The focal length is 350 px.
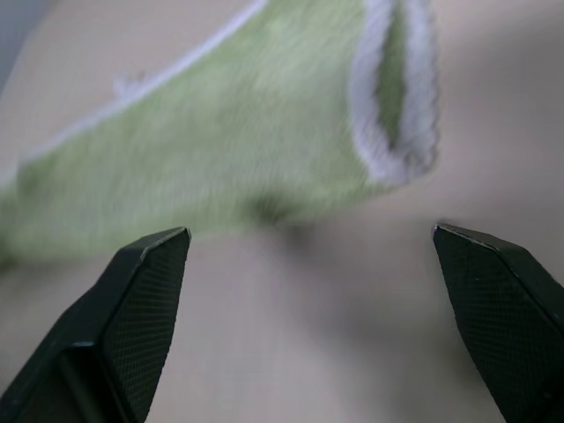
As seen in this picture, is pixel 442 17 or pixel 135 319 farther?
pixel 442 17

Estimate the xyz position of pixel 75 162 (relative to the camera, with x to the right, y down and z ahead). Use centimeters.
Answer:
(-16.0, -3.9, 27.4)

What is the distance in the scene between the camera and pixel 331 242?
11.4 centimetres

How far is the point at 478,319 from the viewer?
7.7 cm

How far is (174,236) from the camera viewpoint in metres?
0.092

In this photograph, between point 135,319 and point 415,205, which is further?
point 415,205

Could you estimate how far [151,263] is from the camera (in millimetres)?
73

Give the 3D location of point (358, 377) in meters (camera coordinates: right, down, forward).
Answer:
(0.023, 0.048, 0.099)

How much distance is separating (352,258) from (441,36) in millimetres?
75

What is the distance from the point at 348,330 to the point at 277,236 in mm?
42

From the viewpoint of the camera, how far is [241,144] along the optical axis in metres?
0.152

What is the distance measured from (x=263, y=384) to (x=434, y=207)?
8.0cm

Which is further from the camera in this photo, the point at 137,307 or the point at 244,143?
the point at 244,143

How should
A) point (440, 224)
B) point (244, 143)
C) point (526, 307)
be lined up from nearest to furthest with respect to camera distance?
point (526, 307) < point (440, 224) < point (244, 143)

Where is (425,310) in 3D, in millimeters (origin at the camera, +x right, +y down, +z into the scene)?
(40, 27, 94)

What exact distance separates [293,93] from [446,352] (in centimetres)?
10.4

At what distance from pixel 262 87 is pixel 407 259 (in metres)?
0.097

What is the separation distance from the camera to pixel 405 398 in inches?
3.48

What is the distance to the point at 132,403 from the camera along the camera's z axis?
6.3 centimetres

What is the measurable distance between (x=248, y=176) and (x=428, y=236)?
0.246 feet

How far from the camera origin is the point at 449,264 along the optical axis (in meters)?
0.090

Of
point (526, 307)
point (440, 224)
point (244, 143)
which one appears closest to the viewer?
point (526, 307)

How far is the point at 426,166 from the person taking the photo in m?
0.103
